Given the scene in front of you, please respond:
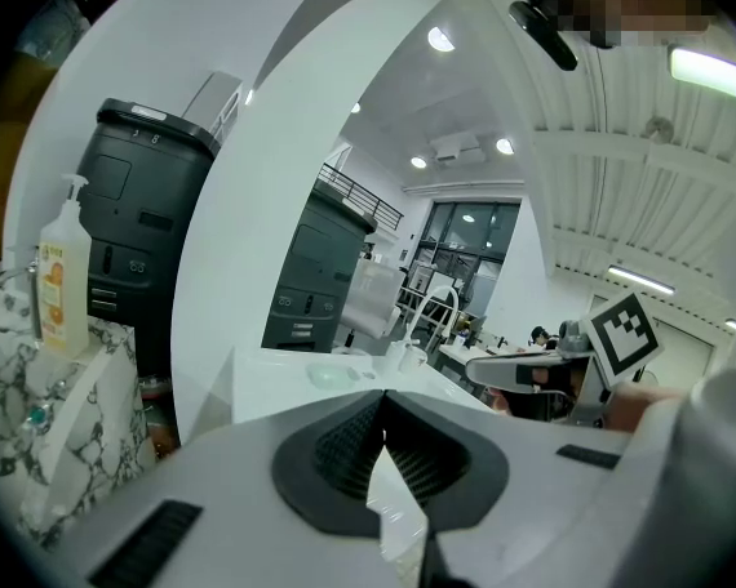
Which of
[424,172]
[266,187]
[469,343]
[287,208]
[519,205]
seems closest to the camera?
[266,187]

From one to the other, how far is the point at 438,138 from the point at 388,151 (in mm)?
1767

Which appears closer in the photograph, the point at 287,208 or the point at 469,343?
the point at 287,208

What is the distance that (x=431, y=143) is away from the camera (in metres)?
4.473

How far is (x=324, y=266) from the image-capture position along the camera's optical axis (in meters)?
0.844

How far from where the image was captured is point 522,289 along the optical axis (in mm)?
4115

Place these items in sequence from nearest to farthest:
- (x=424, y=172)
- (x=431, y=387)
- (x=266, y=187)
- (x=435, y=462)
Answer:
(x=435, y=462) < (x=266, y=187) < (x=431, y=387) < (x=424, y=172)

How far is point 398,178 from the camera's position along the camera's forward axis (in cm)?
667.8

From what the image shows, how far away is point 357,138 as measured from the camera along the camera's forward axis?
513.7cm

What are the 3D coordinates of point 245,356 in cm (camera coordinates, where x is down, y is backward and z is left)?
(14.5, -40.4, 28.6)

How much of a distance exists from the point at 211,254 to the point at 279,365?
0.292 m

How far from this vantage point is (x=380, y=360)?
2.171ft

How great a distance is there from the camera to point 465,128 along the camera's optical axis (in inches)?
134.65

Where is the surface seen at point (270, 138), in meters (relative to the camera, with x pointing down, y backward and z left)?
(-0.321, -0.319, 0.205)

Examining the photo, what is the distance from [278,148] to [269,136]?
3.4 cm

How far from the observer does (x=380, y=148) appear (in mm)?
5338

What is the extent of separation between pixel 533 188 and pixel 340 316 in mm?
2501

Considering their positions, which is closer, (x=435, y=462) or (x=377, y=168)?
(x=435, y=462)

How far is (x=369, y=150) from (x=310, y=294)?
6.626 metres

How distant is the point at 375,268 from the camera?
176.0 cm

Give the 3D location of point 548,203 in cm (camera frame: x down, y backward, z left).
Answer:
(-120.7, -180.8, -232.0)

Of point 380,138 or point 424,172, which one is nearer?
point 380,138

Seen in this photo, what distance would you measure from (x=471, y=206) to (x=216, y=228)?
7.177m
